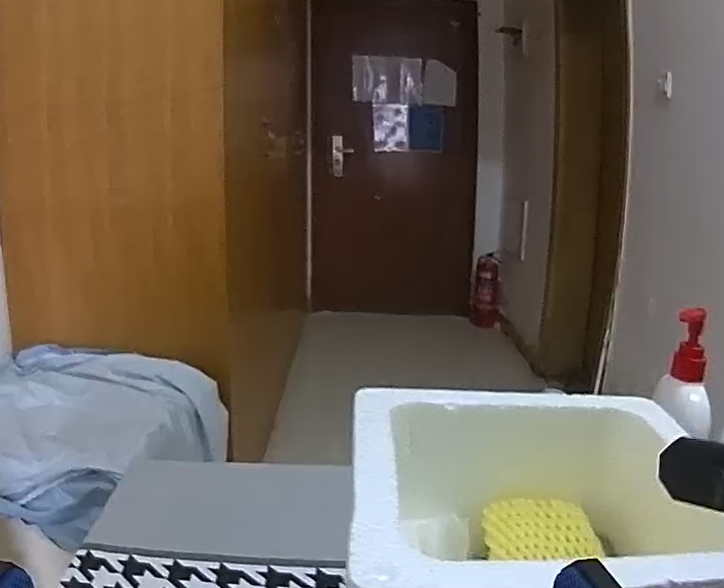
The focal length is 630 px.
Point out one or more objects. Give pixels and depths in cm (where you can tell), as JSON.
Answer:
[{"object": "wooden wardrobe", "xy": [126, 83], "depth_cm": 130.1}, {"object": "blue cloth", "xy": [65, 438], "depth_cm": 107.8}, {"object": "yellow foam net", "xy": [541, 529]}]

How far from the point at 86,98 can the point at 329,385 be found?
1.782 metres

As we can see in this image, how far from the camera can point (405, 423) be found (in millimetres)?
329

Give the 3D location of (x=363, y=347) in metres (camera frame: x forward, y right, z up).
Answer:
(3.349, 0.009, -0.285)

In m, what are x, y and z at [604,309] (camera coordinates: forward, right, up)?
(2.336, 0.958, -0.040)

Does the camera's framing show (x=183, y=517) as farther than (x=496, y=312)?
No

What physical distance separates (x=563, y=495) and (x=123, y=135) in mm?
1284

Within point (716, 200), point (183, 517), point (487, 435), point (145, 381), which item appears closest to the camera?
point (487, 435)

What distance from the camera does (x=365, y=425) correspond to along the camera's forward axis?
0.297m

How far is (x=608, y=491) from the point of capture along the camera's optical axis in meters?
0.332

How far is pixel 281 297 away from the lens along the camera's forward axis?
253.8 centimetres

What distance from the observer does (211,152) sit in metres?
1.345

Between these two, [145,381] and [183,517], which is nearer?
[183,517]

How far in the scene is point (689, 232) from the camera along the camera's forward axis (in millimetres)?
1628

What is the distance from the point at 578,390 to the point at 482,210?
5.028 ft

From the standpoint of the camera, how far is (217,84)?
1311 millimetres

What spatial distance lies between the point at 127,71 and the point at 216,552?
1193 mm

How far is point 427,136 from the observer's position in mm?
3782
